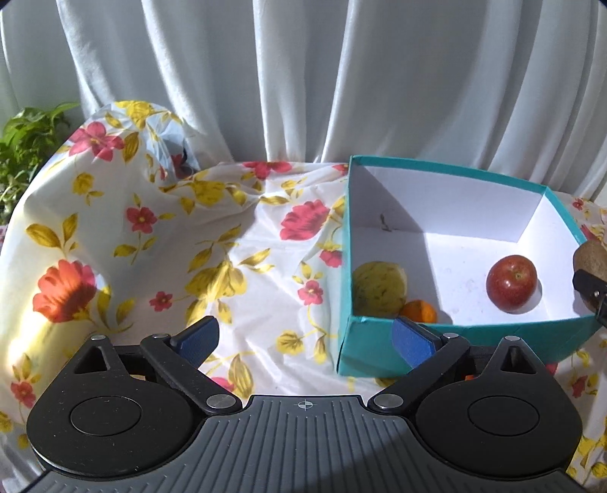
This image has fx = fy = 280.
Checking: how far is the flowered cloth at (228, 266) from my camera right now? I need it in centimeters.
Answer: 33.8 cm
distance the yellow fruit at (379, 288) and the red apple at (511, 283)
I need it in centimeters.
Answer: 16.3 cm
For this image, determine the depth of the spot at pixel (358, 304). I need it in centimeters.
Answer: 24.5 cm
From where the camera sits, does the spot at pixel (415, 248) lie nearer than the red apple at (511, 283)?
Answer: no
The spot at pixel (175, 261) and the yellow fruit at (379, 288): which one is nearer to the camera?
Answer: the yellow fruit at (379, 288)
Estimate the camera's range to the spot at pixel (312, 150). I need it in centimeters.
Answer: 47.0 cm
